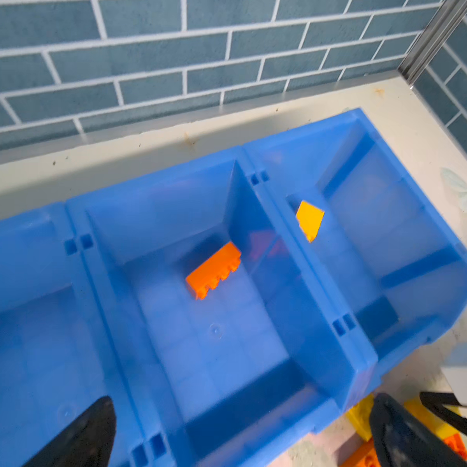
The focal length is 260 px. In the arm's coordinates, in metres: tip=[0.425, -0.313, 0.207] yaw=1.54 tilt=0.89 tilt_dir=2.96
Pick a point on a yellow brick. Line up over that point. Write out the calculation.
Yellow brick: at (309, 220)
Where the gripper would land: (208, 381)
Error right in the image ~ 0.117 m
Error up in the image ~ 0.171 m
Image right, in the arm's axes = (cos(yaw), sin(yaw)) = (cos(1.54), sin(1.54)) = (0.031, 1.000)
Image up, in the arm's axes = (-sin(yaw), cos(yaw)) = (-1.000, 0.031)
Move = error right * image right + error up * image up = 0.117 * (0.031, 1.000) + 0.171 * (-1.000, 0.031) = (-0.167, 0.122) m
Target = tip + move = (0.425, -0.313) + (-0.167, 0.122) = (0.258, -0.191) m
Distance to move = sqrt((-0.167)**2 + 0.122**2) = 0.207 m
Lined up before moving (within 0.02 m)? 0.207 >= 0.02, so no
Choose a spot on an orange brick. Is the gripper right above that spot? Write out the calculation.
Orange brick: at (213, 269)
Where the gripper would land: (208, 381)
Error right in the image ~ -0.002 m
Error up in the image ~ 0.101 m
Image right, in the arm's axes = (cos(yaw), sin(yaw)) = (cos(1.54), sin(1.54)) = (0.031, 1.000)
Image up, in the arm's axes = (-sin(yaw), cos(yaw)) = (-1.000, 0.031)
Move = error right * image right + error up * image up = -0.002 * (0.031, 1.000) + 0.101 * (-1.000, 0.031) = (-0.101, 0.001) m
Target = tip + move = (0.425, -0.313) + (-0.101, 0.001) = (0.324, -0.312) m
Distance to move = sqrt((-0.101)**2 + 0.001**2) = 0.101 m
Lined up (within 0.02 m)? 0.101 >= 0.02, so no
